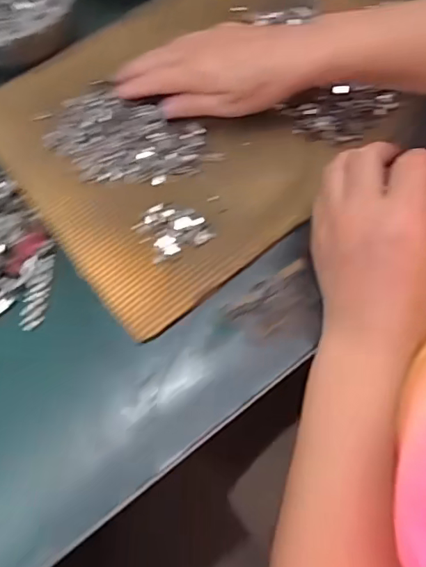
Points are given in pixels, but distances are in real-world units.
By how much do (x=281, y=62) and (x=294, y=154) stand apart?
7.5 cm

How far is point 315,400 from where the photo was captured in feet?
1.10

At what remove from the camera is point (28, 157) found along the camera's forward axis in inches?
15.82

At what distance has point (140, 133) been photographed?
408 millimetres

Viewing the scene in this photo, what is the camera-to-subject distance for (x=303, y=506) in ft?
1.08

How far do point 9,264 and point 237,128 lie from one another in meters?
0.21

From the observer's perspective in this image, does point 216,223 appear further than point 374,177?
Yes

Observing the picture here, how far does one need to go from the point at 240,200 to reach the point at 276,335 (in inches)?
4.17

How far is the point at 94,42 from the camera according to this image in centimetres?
44.0

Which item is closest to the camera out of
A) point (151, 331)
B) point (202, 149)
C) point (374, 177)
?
point (374, 177)

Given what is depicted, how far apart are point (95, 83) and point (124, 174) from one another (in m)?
0.10

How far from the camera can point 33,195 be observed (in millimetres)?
392

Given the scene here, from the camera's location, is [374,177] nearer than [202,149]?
Yes

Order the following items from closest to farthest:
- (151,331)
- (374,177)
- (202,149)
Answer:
(374,177), (151,331), (202,149)

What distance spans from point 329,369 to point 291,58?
217mm

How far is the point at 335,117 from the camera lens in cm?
42.3

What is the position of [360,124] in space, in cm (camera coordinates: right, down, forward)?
(11.9, -13.3, 42.2)

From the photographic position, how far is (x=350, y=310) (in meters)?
0.32

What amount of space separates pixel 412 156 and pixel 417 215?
0.157ft

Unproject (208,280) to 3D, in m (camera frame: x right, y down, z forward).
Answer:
(-0.005, -0.005, 0.378)

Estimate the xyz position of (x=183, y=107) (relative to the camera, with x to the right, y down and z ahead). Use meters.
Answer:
(-0.024, -0.144, 0.398)

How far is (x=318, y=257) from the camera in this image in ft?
1.11
